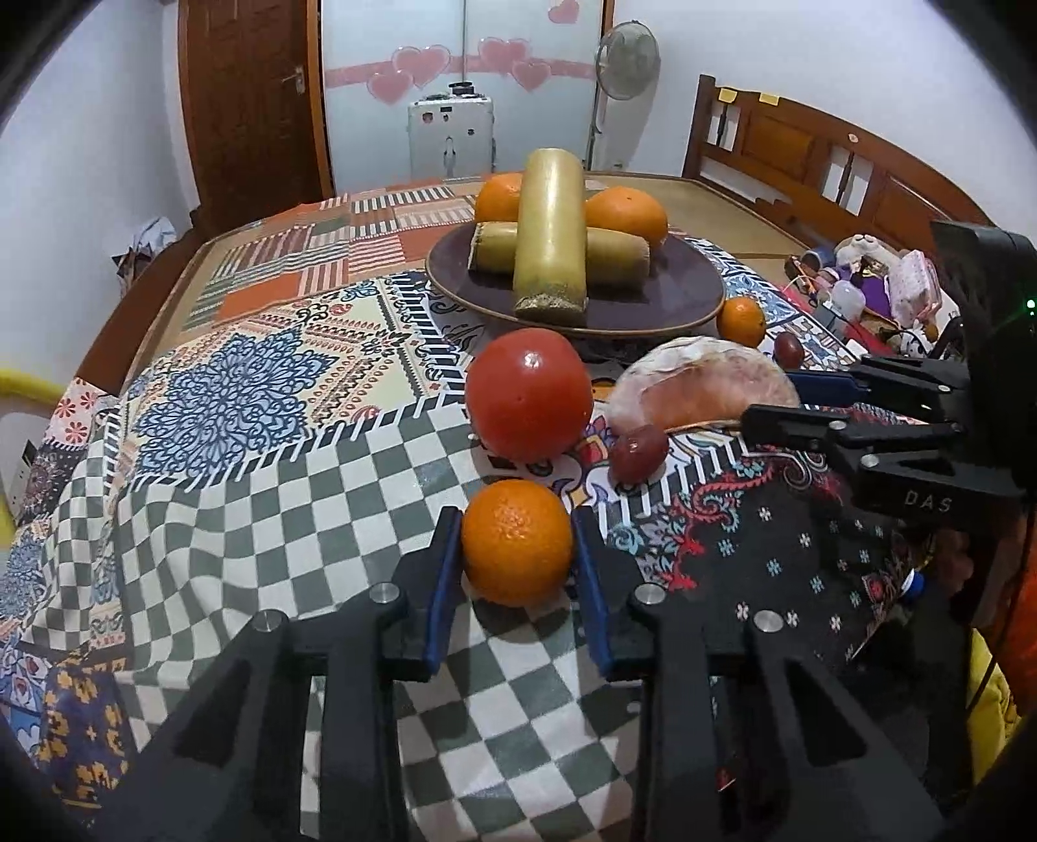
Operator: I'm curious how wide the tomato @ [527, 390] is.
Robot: 44 mm.
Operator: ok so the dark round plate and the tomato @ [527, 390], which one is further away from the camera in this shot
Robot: The dark round plate.
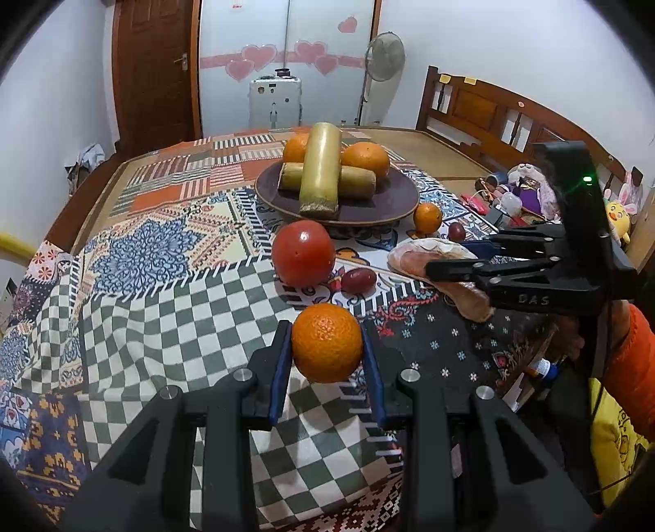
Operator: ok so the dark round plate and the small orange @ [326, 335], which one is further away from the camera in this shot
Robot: The dark round plate.
